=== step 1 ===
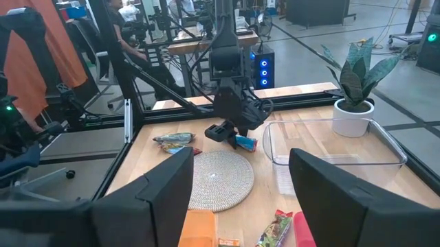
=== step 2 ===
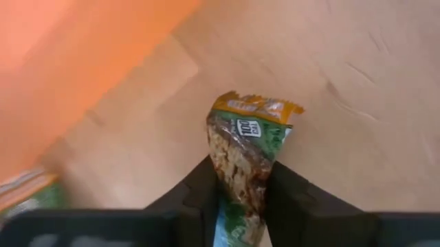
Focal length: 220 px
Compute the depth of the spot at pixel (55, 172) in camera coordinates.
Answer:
That's 14 cm.
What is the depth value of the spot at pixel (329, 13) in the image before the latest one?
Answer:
It's about 458 cm away.
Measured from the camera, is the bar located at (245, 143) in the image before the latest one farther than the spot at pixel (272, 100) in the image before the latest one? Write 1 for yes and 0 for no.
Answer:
0
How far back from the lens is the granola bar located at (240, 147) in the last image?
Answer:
I'd say 8 cm.
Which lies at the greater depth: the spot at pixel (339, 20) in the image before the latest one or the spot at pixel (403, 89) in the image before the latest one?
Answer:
The farther one is the spot at pixel (339, 20) in the image before the latest one.
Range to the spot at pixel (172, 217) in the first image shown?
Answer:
About 8 cm.
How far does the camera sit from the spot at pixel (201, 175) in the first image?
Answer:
About 54 cm from the camera.
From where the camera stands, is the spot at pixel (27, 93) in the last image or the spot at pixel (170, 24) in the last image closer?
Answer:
That's the spot at pixel (170, 24) in the last image.
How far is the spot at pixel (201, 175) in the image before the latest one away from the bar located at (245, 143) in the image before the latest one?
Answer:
About 15 cm, straight-line.
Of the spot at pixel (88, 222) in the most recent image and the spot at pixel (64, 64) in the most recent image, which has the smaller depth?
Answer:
It's the spot at pixel (88, 222) in the most recent image.
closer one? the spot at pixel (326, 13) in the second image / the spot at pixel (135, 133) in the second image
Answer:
That's the spot at pixel (326, 13) in the second image.
